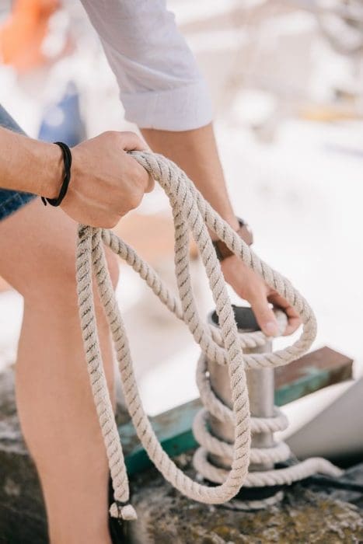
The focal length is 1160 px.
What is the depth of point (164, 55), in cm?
155.8
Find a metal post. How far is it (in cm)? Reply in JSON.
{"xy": [255, 391], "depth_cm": 160.4}
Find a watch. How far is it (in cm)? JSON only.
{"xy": [241, 233], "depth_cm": 166.3}
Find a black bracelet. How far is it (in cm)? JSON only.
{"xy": [66, 176], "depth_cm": 130.8}
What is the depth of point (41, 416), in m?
1.487
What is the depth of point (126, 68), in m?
1.580
